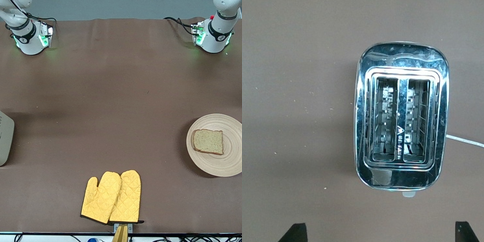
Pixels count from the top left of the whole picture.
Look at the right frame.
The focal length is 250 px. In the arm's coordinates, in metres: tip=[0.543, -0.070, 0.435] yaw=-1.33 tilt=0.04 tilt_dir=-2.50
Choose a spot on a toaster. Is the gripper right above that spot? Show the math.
Toaster: pixel (401, 134)
Going straight down, the gripper lands at: (387, 138)
Gap right in the image: about 0.025 m
Gap up in the image: about 0.020 m
Image right, in the arm's axes = (cos(yaw), sin(yaw)) = (cos(-1.33), sin(-1.33)) = (0.238, -0.971)
Image up, in the arm's axes = (-sin(yaw), cos(yaw)) = (0.971, 0.238)
Move = gap right * image right + gap up * image up = 0.025 * (0.238, -0.971) + 0.020 * (0.971, 0.238) = (0.025, -0.020) m
Goal = tip + move = (0.543, -0.070) + (0.025, -0.020) = (0.568, -0.090) m
Length of the move = sqrt(0.025^2 + (-0.020)^2) = 0.032 m
Lined up (within 0.02 m)? 0.032 >= 0.02, so no
